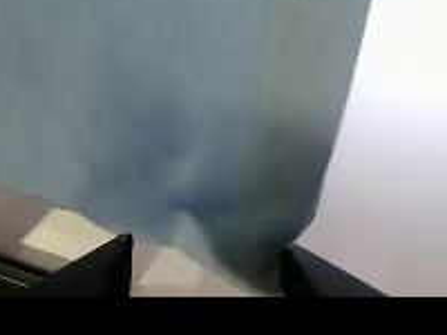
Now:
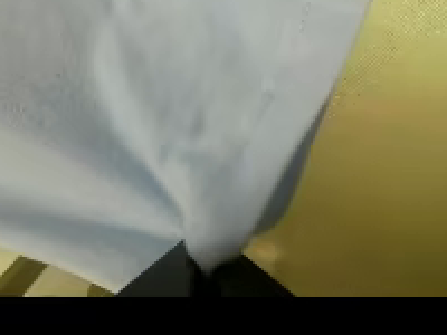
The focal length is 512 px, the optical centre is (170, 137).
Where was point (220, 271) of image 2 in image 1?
on the gripper
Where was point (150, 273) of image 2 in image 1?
on the gripper
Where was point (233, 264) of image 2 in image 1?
on the gripper
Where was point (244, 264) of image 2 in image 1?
on the gripper
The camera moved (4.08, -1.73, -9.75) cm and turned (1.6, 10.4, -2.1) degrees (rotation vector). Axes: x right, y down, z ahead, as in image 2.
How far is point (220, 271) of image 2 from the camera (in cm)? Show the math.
Match in image 1: it moves with the camera, so can't triangulate
Depth ≈ 15.8 cm
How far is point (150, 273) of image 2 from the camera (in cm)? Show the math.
Match in image 1: it moves with the camera, so can't triangulate
Depth ≈ 14.9 cm
